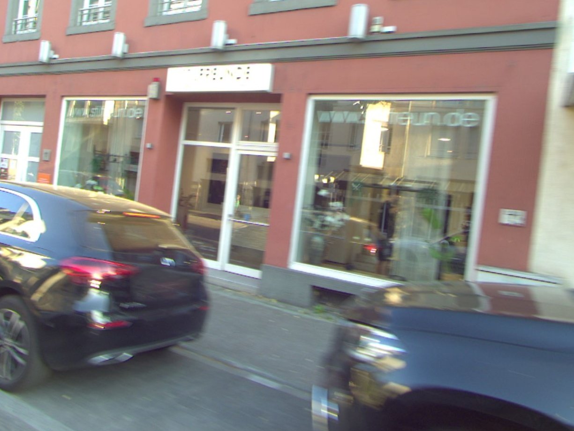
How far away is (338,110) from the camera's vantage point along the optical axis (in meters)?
7.51

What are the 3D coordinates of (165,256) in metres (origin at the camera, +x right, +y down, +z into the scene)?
(-0.97, 0.31, 3.62)

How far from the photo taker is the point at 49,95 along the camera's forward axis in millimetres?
9570

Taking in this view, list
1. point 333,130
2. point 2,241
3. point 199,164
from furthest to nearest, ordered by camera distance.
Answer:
point 199,164
point 333,130
point 2,241

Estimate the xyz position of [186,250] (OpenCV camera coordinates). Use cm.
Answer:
(-90, 30, 410)

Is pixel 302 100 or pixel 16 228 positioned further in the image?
pixel 302 100

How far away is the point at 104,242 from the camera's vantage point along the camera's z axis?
339 centimetres

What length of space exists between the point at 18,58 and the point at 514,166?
407 inches

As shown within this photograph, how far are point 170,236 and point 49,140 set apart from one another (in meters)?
7.14

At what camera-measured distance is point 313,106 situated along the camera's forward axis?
692cm

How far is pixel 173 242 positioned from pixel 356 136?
6595 mm

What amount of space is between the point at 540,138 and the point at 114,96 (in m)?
7.08

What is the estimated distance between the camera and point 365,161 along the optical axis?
11.9 m

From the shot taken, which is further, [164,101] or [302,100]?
[164,101]

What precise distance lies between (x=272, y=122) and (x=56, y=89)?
473 cm

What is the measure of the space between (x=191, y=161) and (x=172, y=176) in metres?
5.22

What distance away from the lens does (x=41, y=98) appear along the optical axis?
9.91m

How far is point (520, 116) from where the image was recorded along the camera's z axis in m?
5.71

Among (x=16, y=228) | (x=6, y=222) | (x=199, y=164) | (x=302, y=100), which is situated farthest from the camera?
(x=199, y=164)

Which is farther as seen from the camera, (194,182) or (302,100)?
(194,182)

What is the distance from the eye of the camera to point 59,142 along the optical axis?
9.48 meters

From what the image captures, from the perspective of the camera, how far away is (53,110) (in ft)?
31.2

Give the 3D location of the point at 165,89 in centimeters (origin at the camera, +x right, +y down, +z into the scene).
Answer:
(-220, -217, 811)
